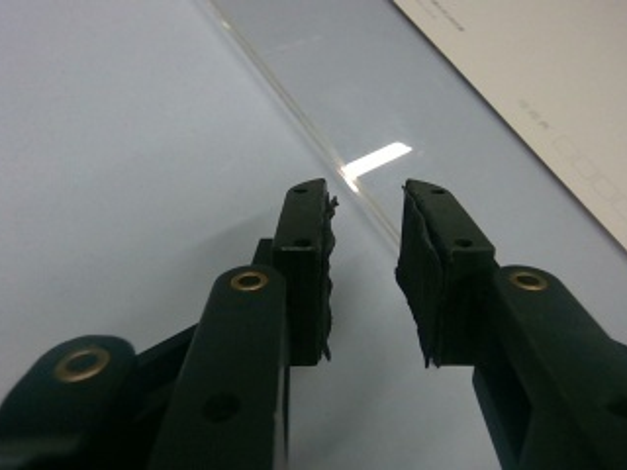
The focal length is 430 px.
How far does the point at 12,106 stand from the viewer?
13.1 centimetres

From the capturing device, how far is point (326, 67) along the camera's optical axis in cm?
15.8

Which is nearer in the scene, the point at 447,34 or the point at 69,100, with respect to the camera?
the point at 69,100

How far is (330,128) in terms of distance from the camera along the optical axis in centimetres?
14.6

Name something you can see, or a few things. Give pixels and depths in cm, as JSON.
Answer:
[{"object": "paper", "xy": [588, 108], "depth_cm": 17.4}]

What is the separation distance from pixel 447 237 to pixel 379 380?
0.161 ft

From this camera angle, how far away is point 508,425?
0.07m

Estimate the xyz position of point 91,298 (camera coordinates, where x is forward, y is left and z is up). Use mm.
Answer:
(110, 56, -16)

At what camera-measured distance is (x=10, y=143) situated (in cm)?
12.6

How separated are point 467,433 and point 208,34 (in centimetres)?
15.5

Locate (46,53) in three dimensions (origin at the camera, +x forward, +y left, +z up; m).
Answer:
(0.142, 0.086, 0.058)

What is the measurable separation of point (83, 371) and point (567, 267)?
0.14 m

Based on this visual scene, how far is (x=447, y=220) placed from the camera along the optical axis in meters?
0.09

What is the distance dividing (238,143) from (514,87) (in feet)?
0.38

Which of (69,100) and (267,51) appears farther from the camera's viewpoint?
(267,51)

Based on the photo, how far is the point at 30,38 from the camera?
143 millimetres

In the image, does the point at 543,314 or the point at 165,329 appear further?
the point at 165,329

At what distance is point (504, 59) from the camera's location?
0.18 meters
